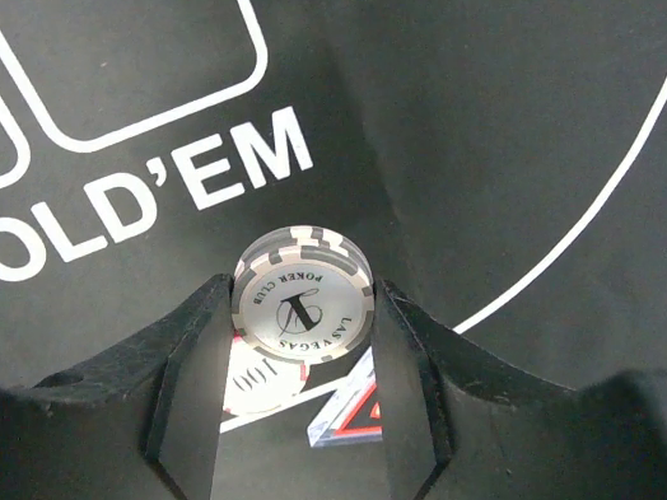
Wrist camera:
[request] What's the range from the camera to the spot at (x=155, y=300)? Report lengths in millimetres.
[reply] Maybe 178 millimetres.
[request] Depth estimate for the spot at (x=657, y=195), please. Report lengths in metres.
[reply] Approximately 0.202 metres.
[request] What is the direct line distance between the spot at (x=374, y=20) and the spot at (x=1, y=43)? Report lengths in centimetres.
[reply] Best guess: 10.8 centimetres.
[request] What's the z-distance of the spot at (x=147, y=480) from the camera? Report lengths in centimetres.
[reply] Depth: 6.9 centimetres.
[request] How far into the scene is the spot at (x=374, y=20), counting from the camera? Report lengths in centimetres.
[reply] Estimated at 15.1 centimetres.
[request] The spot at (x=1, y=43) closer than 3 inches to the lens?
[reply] No.
